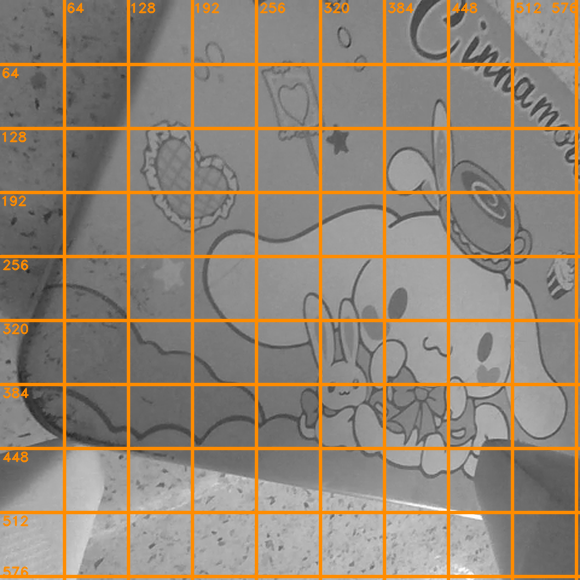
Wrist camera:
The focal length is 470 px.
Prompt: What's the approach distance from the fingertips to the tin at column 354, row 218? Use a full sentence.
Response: Only counting the approach direction, the tin at column 354, row 218 is forward of the fingertip plane by 3 cm.

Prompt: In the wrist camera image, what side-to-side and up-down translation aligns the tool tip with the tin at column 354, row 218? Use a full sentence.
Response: Lining up the fingers on the tin at column 354, row 218 means moving them 1 cm right and 4 cm up.

